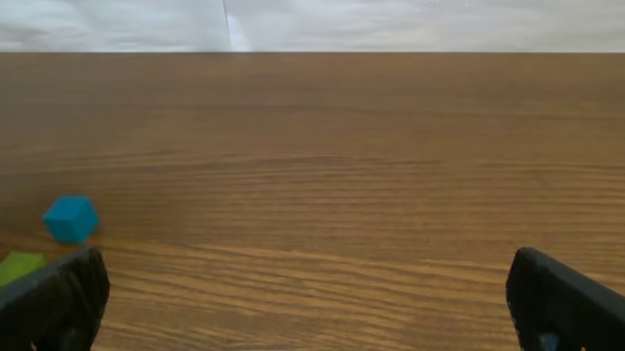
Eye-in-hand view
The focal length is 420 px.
(1) so is the blue cube at pixel (x=70, y=218) more than 460 millimetres from the fingertips in a straight line or what? (Y/N)
Solution: N
(2) Say left or right: where is the smaller green cube at pixel (x=19, y=263) relative to the gripper in the picture?
Solution: Left
(3) do the fingertips overshoot the smaller green cube at pixel (x=19, y=263) when the gripper goes 90 millimetres forward? (Y/N)
Solution: N
